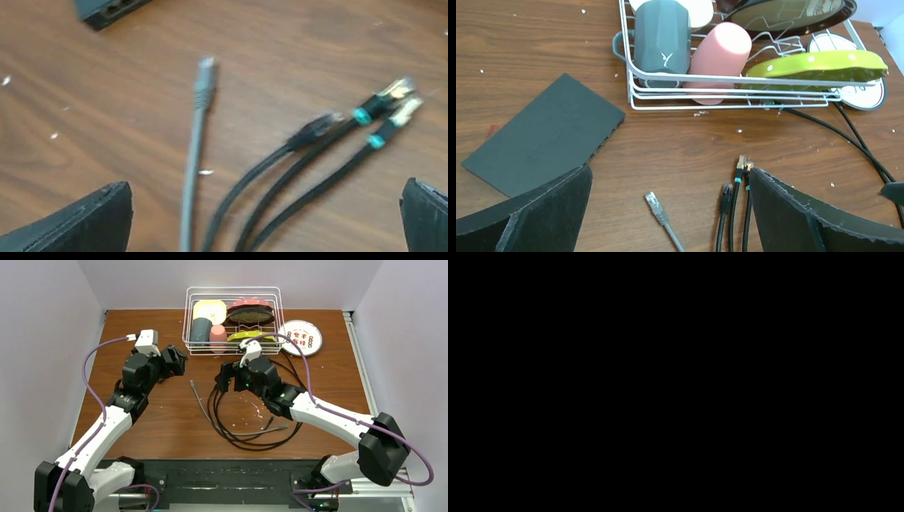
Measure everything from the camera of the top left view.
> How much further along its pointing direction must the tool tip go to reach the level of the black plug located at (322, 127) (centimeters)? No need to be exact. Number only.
13
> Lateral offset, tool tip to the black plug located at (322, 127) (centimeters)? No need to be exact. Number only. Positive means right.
4
